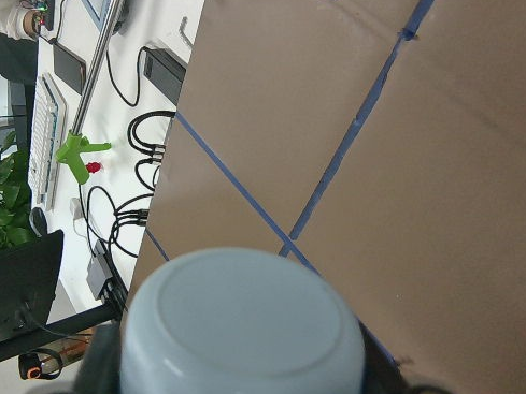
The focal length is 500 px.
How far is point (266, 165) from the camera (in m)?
0.545
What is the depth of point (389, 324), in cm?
45.4
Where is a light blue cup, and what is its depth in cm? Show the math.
Position in the image: (239, 336)
Edge pixels: (125, 335), (360, 335)
Size in pixels = 360 − 125 = 235 px
Real size ≈ 5.5 cm
Distance from the camera = focal length × real size / size in pixels = 500 × 5.5 / 235 = 11.7 cm
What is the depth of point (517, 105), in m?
0.327
